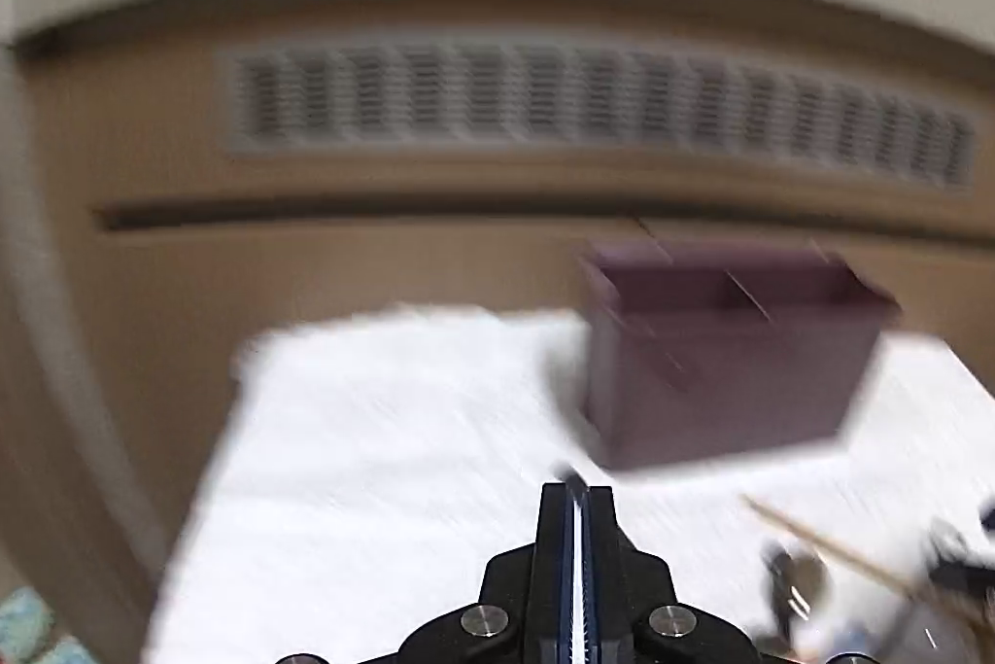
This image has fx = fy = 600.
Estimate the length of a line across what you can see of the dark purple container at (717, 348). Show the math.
Actual size ≈ 12.9 cm
Edges: (742, 451), (743, 245)
Size in the image = √((743 − 742)² + (451 − 245)²) = 206 px
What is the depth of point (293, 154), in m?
0.362
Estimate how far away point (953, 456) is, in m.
0.365
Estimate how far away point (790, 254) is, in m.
0.376
